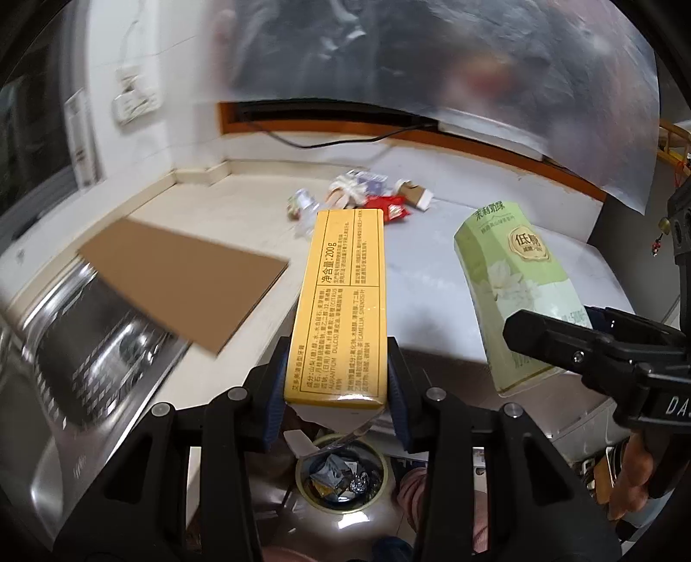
The nearer to the camera, of the brown cardboard sheet at <189, 281> and the round bin at <340, 475>, is the brown cardboard sheet.
From the look of it, point <280, 276> is 14.0 inches from the camera.
The depth of the counter at <432, 241> exceeds that of the long yellow toothpaste box at <340, 302> by 12.6 inches.
The depth of point <196, 155> is 24.3 inches.
The picture puts point <212, 461> at a depth of 1.8 inches.
The camera depth at point <309, 338> is 4.0 inches.
The segment joining the brown cardboard sheet at <189, 281> and the long yellow toothpaste box at <340, 302> has a length of 12.3 inches.
The segment joining point <309, 338> and the counter at <432, 241> has a length of 14.9 inches.
